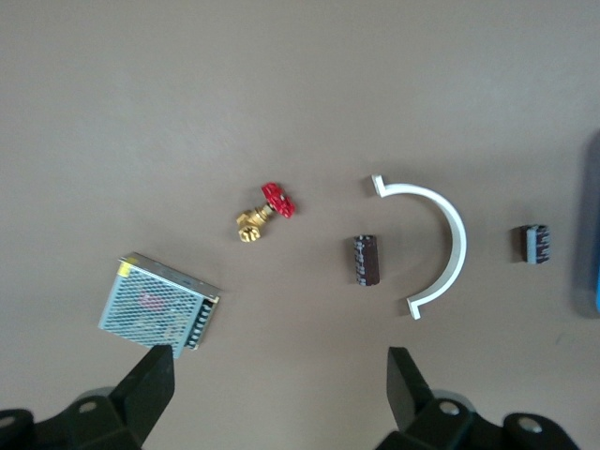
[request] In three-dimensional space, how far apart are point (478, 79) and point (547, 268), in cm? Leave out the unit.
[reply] 27.3
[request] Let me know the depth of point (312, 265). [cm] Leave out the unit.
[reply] 49.3
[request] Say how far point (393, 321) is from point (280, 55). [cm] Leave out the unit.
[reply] 38.0
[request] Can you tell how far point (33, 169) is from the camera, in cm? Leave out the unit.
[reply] 46.2
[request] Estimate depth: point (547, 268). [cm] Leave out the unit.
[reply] 49.7
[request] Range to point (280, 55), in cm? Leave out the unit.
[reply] 44.0
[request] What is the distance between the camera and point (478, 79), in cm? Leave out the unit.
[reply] 44.7
